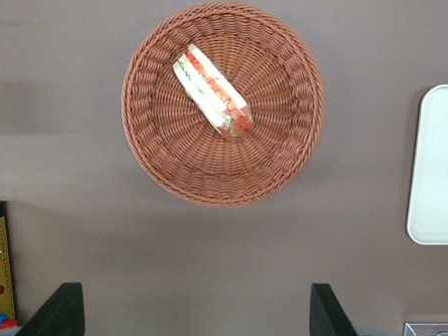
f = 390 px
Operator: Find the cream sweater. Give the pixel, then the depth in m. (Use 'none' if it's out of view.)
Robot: none
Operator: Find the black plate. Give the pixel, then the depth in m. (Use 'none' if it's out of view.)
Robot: none
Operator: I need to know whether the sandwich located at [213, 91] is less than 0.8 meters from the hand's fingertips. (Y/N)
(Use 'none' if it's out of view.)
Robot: Y
